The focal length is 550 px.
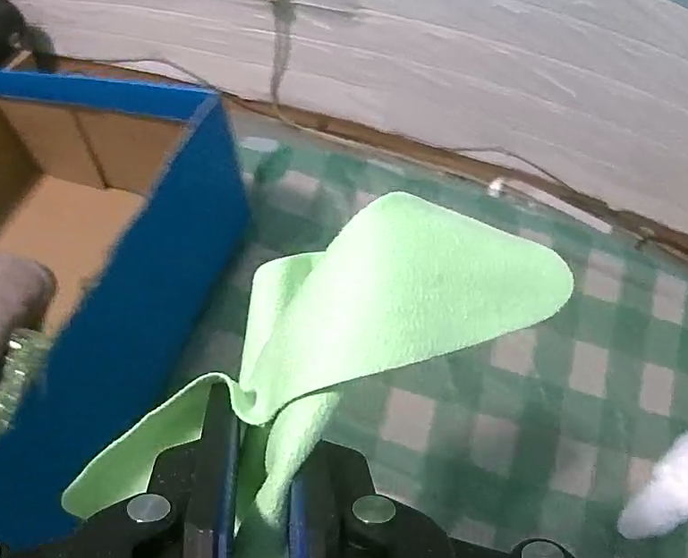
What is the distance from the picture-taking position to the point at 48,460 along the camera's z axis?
20.6cm

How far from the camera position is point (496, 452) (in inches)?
12.68

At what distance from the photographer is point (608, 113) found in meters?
0.740

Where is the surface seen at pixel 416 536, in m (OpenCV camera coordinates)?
(0.012, 0.038, 0.075)

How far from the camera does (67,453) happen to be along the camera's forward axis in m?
0.220

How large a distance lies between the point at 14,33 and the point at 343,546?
119.8 centimetres

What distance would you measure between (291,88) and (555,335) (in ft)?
2.373

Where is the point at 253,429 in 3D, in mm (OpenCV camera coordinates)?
(-17, 29, 102)

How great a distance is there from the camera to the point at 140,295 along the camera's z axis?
0.255 metres

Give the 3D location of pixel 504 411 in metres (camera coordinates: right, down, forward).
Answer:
(0.103, 0.084, 0.335)

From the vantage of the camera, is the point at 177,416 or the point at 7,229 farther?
the point at 7,229

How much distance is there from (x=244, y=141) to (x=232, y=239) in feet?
0.371

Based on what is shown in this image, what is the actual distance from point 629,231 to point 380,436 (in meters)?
0.763

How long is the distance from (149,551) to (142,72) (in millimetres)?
1114

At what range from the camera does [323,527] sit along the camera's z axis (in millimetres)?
79

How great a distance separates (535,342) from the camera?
14.10 inches

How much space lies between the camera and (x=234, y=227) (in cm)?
34.8

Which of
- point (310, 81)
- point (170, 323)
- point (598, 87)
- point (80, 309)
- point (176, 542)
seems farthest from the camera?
point (310, 81)

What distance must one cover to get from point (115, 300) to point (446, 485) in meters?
0.213

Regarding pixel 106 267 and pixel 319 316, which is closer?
pixel 319 316

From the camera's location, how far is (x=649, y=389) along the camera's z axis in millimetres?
345

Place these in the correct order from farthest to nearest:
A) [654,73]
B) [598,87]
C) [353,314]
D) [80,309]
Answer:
[598,87] → [654,73] → [80,309] → [353,314]

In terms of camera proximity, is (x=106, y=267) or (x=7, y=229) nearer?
(x=106, y=267)
